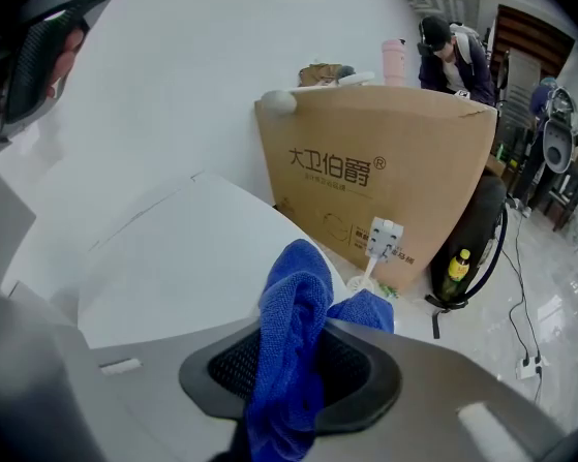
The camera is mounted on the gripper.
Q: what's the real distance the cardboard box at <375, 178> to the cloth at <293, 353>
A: 464mm
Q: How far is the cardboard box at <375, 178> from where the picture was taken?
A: 400mm
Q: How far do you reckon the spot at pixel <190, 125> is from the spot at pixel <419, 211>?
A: 867mm
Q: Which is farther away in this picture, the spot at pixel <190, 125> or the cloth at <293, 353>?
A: the spot at pixel <190, 125>
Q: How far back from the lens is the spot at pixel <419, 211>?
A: 346mm
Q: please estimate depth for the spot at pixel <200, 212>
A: 262mm
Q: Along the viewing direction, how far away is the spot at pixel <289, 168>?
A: 692mm
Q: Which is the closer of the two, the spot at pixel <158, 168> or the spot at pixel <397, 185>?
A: the spot at pixel <397, 185>
